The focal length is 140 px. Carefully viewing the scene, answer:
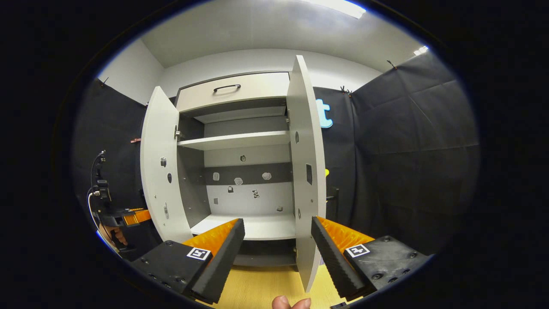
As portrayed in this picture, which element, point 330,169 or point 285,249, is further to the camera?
point 330,169

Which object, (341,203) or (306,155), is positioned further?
(341,203)

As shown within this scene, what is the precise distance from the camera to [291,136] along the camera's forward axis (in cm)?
46.4

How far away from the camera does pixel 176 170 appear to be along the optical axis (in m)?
0.449

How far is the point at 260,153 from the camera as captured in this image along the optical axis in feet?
2.584

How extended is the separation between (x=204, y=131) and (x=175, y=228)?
63.9cm

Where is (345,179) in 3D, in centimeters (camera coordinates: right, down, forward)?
(59.6, 20.5, 104.6)

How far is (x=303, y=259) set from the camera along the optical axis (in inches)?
12.21

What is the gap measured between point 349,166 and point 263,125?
0.805 metres

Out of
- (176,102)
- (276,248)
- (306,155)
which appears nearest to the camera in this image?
(306,155)

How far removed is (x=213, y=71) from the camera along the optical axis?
4.065 ft

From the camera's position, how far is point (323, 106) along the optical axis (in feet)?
3.430

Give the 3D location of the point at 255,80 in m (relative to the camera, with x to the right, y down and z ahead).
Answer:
(-0.084, -0.368, 0.489)

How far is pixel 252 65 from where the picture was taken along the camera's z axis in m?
1.306

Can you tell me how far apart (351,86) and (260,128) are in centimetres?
124.9

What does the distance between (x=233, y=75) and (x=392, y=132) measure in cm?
101.7

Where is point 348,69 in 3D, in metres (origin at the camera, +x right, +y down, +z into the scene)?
(0.966, -1.322, 1.270)

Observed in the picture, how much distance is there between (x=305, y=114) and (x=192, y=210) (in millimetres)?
664

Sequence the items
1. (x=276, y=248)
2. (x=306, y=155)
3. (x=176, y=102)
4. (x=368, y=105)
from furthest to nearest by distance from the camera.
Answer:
1. (x=368, y=105)
2. (x=276, y=248)
3. (x=176, y=102)
4. (x=306, y=155)

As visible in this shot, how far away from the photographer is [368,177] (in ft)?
3.011

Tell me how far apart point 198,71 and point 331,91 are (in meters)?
1.608

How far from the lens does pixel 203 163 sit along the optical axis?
2.449 feet

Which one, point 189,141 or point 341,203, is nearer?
point 189,141
